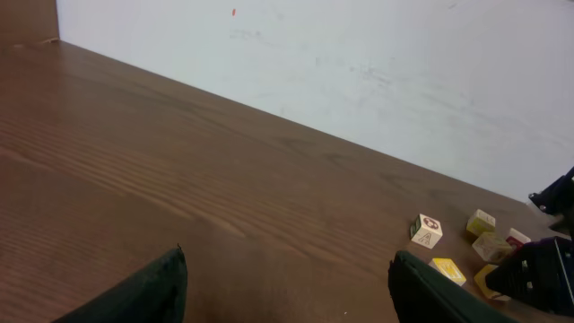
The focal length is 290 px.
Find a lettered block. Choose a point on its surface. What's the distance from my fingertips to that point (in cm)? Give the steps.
Where the fingertips would meet: pixel (286, 265), depth: about 9.5 cm
Lettered block: pixel (425, 228), depth: about 38.5 cm
Ahead = object depth - fingertip depth = 38.5 - 9.5 = 29.0 cm
Right of the fingertips: about 18.2 cm
Down from the fingertips: about 5.4 cm
Straight-line distance = sqrt(ahead^2 + right^2 + down^2) = sqrt(29.0^2 + 18.2^2 + 5.4^2) = 34.7 cm
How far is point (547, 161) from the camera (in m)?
0.573
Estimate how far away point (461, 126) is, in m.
0.563
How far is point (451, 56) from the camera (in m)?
0.507
